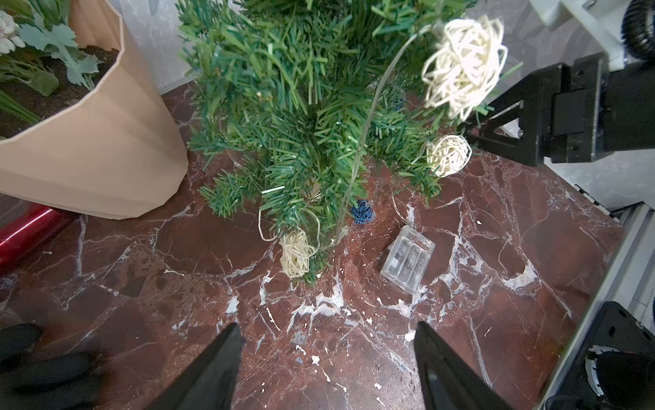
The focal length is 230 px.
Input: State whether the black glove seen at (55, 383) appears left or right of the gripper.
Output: left
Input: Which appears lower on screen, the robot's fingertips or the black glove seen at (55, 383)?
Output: the black glove seen at (55, 383)
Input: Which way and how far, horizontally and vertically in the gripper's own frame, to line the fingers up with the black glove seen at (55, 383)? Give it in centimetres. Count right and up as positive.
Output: (-29.0, -18.4)
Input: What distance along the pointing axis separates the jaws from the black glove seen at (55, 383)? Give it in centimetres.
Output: 7.6
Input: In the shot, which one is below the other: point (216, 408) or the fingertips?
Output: point (216, 408)
